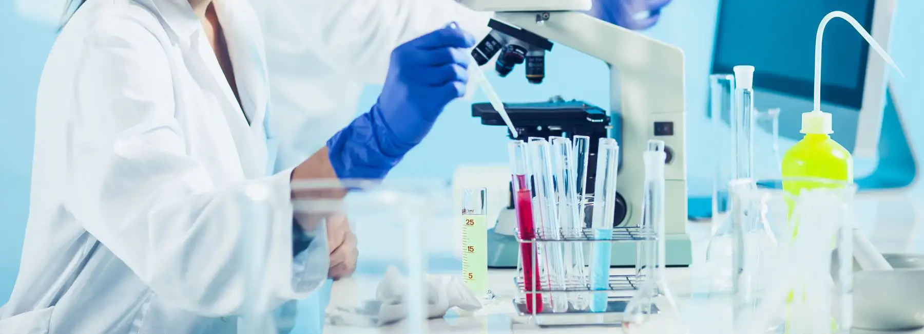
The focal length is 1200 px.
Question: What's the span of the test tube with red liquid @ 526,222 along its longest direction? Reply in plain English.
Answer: The actual length of the test tube with red liquid @ 526,222 is close to 147 mm.

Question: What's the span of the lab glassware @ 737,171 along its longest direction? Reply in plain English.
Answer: The actual length of the lab glassware @ 737,171 is close to 202 mm.

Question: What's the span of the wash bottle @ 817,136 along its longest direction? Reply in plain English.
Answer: The actual length of the wash bottle @ 817,136 is close to 265 mm.

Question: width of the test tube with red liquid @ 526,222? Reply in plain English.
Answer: For the test tube with red liquid @ 526,222, the width is 14 mm.

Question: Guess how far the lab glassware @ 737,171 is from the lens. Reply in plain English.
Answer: Looking through the camera, the lab glassware @ 737,171 is about 1101 mm away.

